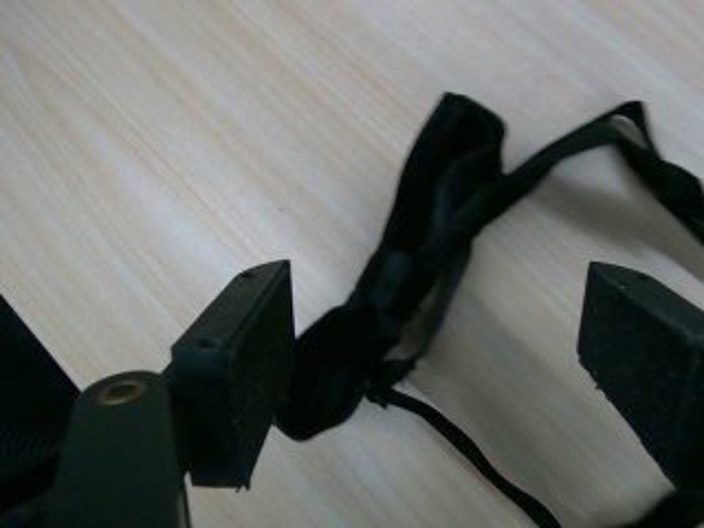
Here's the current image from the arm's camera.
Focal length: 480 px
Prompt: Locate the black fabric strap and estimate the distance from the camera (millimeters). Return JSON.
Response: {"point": [456, 166], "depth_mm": 121}

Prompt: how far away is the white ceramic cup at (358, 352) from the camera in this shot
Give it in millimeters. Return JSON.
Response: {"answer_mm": null}

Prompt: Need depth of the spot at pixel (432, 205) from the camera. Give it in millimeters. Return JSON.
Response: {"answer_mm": 120}

